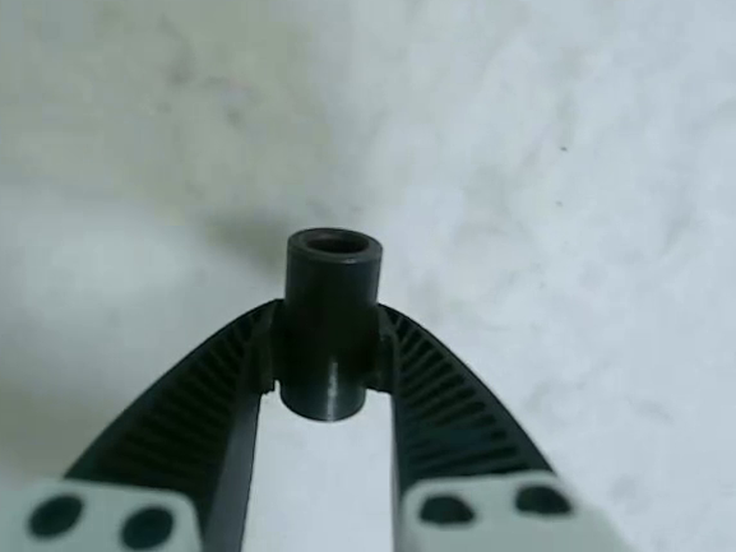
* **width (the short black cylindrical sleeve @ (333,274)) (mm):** 20
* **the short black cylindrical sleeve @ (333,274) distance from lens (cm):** 11.2
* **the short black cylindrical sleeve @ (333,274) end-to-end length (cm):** 4.2
